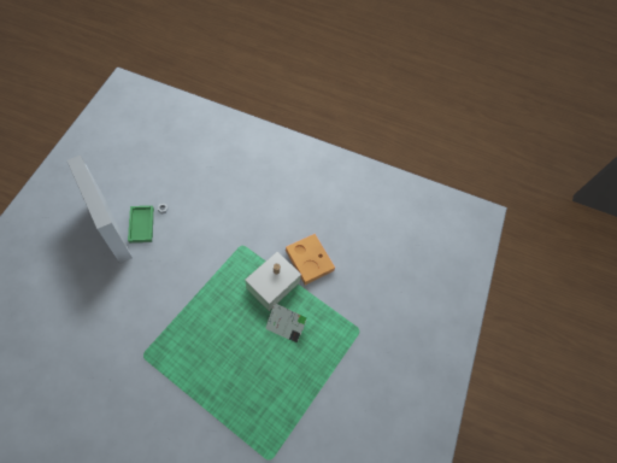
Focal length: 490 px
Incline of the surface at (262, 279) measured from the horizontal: 0°
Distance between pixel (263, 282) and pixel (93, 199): 0.286 metres
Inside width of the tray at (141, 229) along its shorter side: 0.032 metres
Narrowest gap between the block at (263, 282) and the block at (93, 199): 0.199 metres
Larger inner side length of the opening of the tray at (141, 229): 0.060 metres
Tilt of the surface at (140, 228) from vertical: 90°
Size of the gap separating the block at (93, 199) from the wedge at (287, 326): 0.257 metres
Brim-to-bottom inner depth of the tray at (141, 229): 0.008 metres
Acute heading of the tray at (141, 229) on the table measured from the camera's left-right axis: 84°
